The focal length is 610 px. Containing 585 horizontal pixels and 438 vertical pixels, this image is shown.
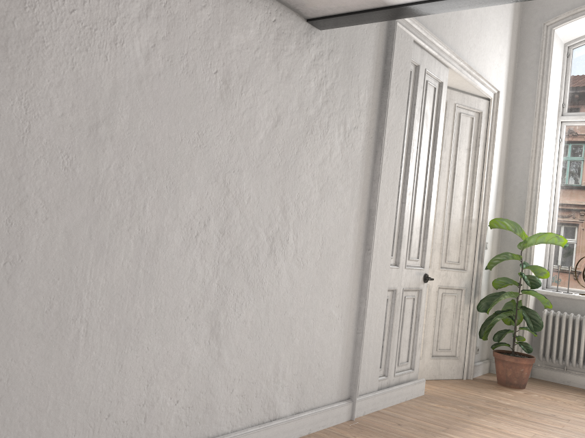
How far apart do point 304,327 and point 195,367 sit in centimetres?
94

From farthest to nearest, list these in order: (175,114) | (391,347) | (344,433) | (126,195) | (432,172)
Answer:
(432,172) > (391,347) > (344,433) > (175,114) > (126,195)

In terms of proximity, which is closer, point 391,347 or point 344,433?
point 344,433

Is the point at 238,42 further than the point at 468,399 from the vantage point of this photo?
No

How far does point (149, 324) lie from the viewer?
2.69 metres

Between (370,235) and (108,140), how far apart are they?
2267 millimetres

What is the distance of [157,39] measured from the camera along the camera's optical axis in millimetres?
2611

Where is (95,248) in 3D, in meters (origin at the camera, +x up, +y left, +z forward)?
(-0.12, 0.80, 2.43)

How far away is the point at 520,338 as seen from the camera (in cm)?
623

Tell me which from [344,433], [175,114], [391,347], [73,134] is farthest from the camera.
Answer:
[391,347]

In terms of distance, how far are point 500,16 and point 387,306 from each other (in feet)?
11.3

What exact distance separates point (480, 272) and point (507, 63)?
2.26 m

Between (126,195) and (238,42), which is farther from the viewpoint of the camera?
(238,42)

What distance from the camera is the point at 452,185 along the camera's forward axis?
5957 mm

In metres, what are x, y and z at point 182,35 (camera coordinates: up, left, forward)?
(0.84, 0.50, 2.73)

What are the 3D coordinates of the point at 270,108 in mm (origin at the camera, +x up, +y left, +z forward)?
(604, 121, 3285)

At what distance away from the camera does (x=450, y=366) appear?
5.98 metres

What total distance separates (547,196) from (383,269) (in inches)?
125

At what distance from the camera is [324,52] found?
12.1 ft

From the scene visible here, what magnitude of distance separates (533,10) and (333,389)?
4.95m

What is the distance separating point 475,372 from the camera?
6.27m

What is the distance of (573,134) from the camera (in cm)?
684

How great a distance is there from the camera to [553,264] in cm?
684
